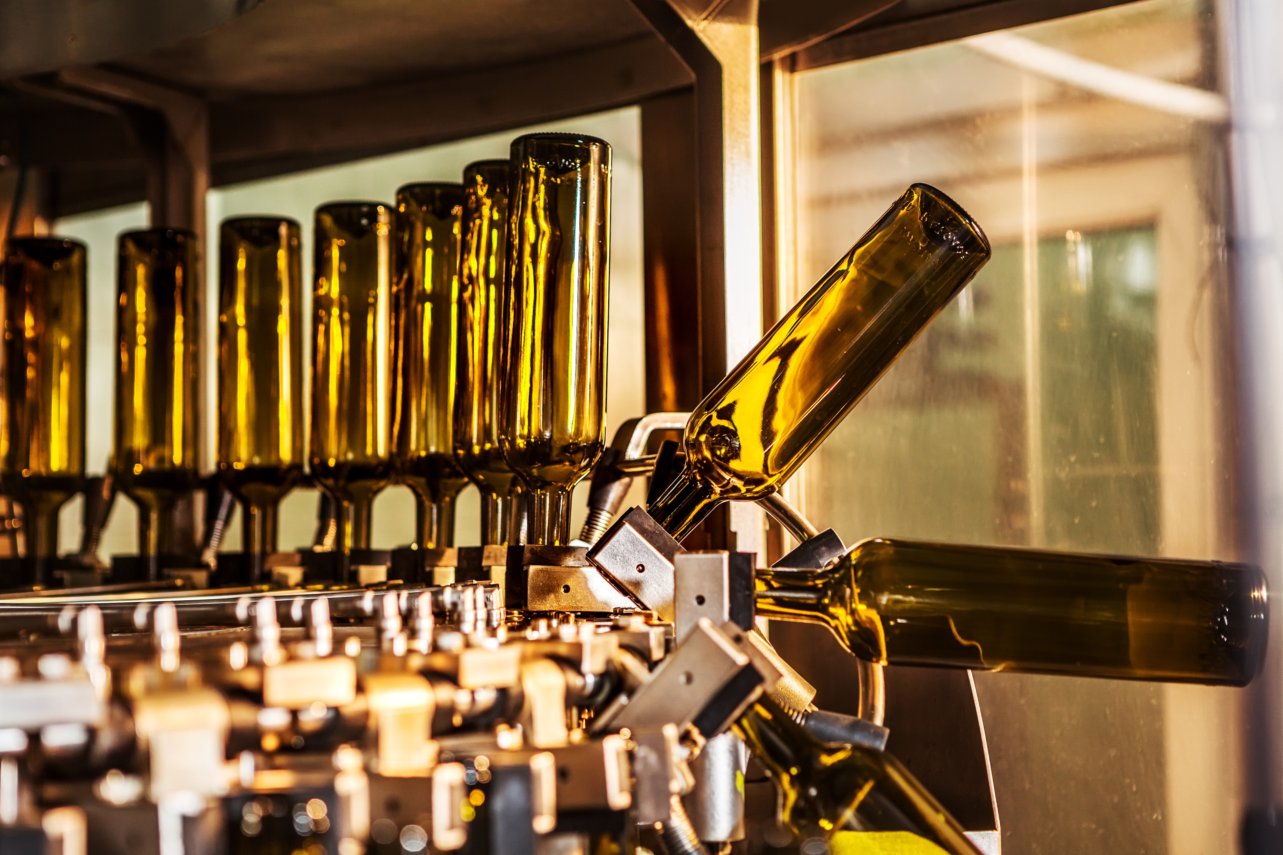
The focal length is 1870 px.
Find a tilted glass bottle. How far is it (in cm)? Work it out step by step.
Pixel: (1034, 612)
Endpoints: (757, 592), (1265, 627)
Size in pixels = √((1265 - 757)² + (627 - 592)²) = 509 px
True size ≈ 27.0 cm
Depth = focal length · true size / size in pixels = 1870 · 27.0 / 509 = 99.2 cm
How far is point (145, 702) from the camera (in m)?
0.724
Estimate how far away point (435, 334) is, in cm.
141.4
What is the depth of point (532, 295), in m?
1.213
